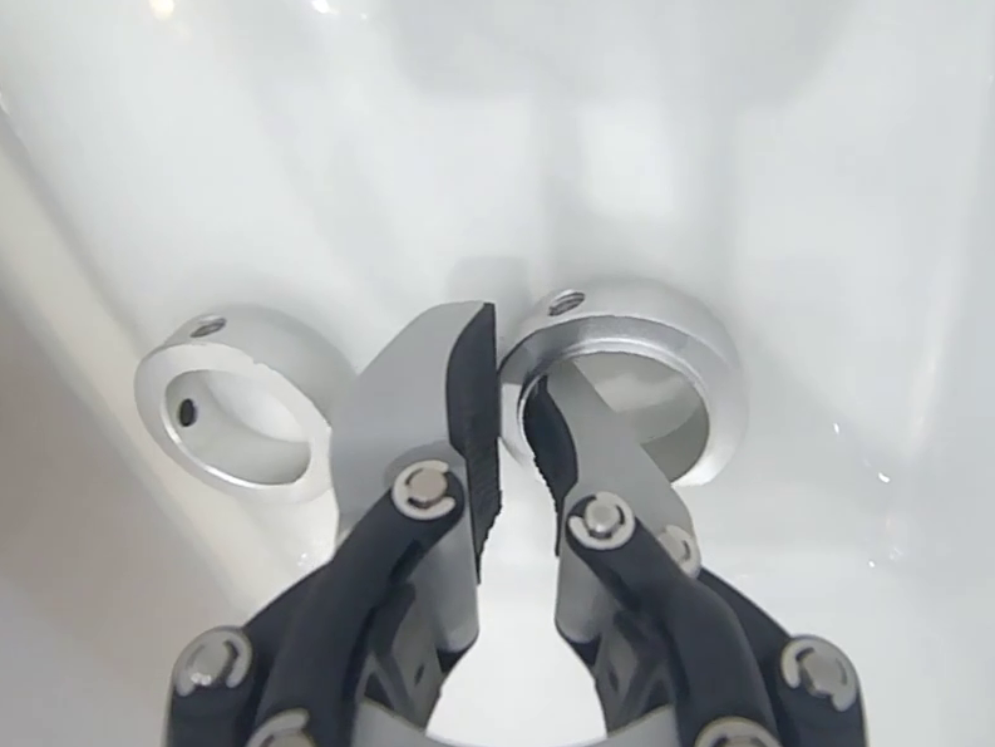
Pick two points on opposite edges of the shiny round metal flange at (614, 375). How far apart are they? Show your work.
Real size ≈ 4.7 cm
Opposite edges: (502, 360), (745, 393)
Size in pixels = √((745 − 502)² + (393 − 360)²) = 245 px
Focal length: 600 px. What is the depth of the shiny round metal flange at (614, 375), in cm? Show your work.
Depth = focal length × real size ÷ size in pixels = 600 × 4.7 ÷ 245 = 11.5 cm
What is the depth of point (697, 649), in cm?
7.1
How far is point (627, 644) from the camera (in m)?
0.081
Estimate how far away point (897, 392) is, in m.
0.117
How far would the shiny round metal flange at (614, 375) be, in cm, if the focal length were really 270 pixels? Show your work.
Depth = focal length × real size ÷ size in pixels = 270 × 4.7 ÷ 245 = 5.2 cm
